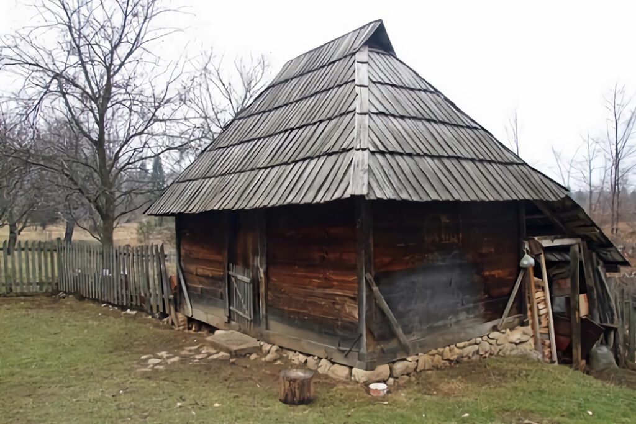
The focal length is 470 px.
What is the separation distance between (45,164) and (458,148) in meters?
11.5

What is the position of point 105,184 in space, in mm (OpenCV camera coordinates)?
(-6258, -825, 13805)

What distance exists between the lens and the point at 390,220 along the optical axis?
6.04 meters

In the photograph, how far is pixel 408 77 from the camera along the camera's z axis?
25.9 ft

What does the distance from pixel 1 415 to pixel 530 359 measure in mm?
6853

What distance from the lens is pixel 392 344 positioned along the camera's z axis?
5934 millimetres

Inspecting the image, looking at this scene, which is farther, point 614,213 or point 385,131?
point 614,213

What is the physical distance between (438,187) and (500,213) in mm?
2278

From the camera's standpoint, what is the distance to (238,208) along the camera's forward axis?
6.55 metres

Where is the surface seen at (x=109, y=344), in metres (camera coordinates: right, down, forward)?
(-3.52, 2.24, 7.88)

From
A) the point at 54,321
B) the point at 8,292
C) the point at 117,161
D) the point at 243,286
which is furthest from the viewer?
the point at 117,161

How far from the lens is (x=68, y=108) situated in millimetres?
13352

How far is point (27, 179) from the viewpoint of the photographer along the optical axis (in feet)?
51.0

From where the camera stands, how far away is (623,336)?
886cm

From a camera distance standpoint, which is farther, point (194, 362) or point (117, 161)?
point (117, 161)

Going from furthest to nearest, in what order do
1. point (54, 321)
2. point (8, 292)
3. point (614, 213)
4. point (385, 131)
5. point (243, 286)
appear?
point (614, 213) → point (8, 292) → point (54, 321) → point (243, 286) → point (385, 131)

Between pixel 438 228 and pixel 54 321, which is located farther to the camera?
pixel 54 321

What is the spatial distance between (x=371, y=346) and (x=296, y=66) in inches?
243

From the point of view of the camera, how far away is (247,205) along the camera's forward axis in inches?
255

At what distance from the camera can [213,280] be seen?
8656 mm

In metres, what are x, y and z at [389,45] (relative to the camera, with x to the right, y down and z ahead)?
(1.31, -3.04, 8.55)

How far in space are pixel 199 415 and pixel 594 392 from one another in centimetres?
479

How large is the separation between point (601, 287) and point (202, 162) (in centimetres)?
808
